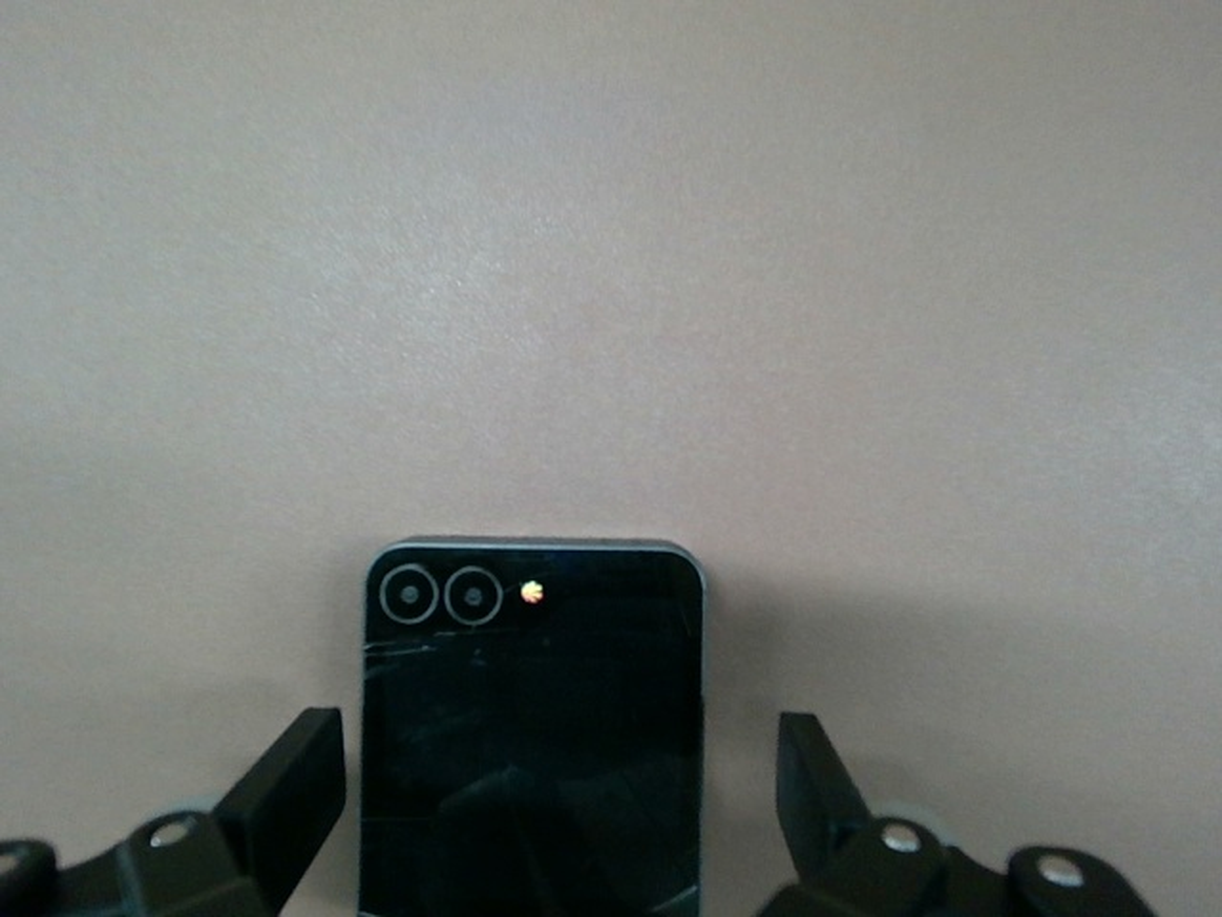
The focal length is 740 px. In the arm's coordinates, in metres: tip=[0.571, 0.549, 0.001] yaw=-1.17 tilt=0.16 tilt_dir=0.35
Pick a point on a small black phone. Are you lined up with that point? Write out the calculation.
Small black phone: at (531, 717)
Spot straight below the gripper: (567, 730)
Gap right in the image ≈ -0.007 m
Gap up in the image ≈ 0.006 m
Image right, in the arm's axes = (cos(yaw), sin(yaw)) = (cos(-1.17), sin(-1.17)) = (0.390, -0.921)
Image up, in the arm's axes = (-sin(yaw), cos(yaw)) = (0.921, 0.390)
Move = gap right * image right + gap up * image up = -0.007 * (0.390, -0.921) + 0.006 * (0.921, 0.390) = (0.003, 0.009) m
Goal = tip + move = (0.571, 0.549) + (0.003, 0.009) = (0.574, 0.558) m
Distance to move = sqrt(0.003^2 + 0.009^2) = 0.009 m
Lined up (within 0.02 m)? 0.009 < 0.02, so yes
